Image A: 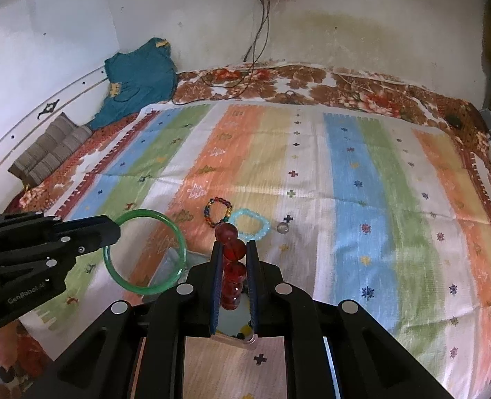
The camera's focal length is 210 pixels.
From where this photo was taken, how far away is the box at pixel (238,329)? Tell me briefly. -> The box at pixel (238,329) sits about 24.5 centimetres away.
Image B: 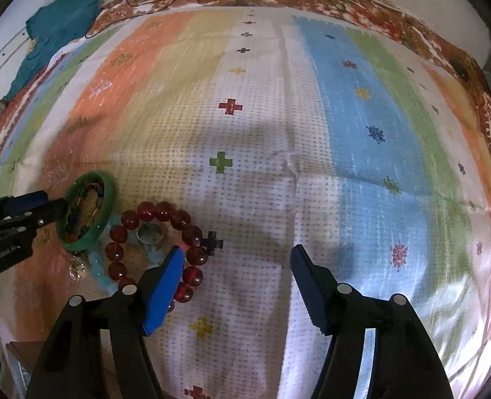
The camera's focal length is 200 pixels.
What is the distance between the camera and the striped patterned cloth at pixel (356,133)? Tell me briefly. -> Depth: 15.8 centimetres.
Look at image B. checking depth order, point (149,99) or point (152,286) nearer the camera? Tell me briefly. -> That would be point (152,286).
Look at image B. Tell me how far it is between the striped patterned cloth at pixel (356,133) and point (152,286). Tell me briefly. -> Just about 19.1 centimetres.
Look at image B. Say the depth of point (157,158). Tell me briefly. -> Roughly 14.6 centimetres.
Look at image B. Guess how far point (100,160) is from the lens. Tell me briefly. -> Looks like 15.0 centimetres.
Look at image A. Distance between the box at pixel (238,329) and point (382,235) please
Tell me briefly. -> Straight line: 28.0 centimetres.
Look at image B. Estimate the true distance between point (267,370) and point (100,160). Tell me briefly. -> Just about 21.5 centimetres.
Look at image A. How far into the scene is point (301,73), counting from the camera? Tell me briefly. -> Around 78.7 centimetres.
